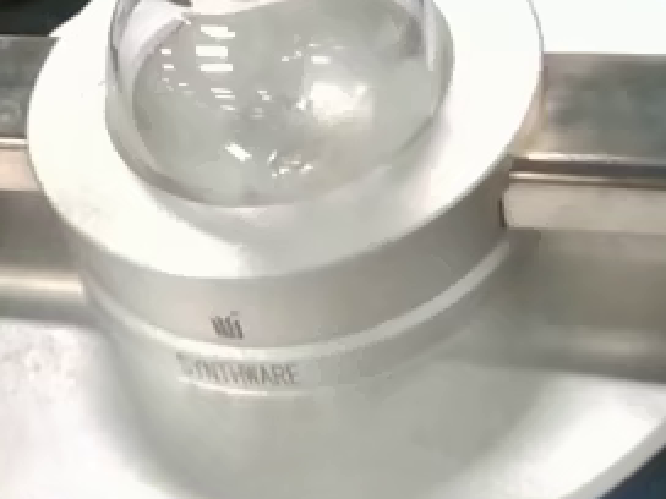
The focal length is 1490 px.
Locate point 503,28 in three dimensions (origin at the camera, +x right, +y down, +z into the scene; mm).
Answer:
(25, -32, 225)

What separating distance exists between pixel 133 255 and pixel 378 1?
1.92 inches

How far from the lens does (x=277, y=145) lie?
0.684 feet

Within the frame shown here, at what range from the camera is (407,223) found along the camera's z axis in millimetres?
206

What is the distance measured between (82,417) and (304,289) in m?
0.051

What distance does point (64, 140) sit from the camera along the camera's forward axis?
0.745 ft

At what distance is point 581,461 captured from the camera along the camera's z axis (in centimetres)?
21.9

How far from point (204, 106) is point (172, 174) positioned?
1.1 cm

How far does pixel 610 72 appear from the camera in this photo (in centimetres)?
22.4

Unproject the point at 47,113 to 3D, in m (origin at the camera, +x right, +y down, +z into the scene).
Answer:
(-0.044, -0.021, 0.231)

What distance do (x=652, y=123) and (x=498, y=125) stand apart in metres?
0.022

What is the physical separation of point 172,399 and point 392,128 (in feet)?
0.189

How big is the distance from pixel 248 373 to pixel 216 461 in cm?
1.6

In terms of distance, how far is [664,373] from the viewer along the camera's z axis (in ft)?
0.742

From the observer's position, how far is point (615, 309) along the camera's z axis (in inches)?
9.21

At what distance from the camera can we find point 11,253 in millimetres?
259

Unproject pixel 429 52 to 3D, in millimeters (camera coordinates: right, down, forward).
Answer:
(13, -28, 215)

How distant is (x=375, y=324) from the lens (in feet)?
0.708
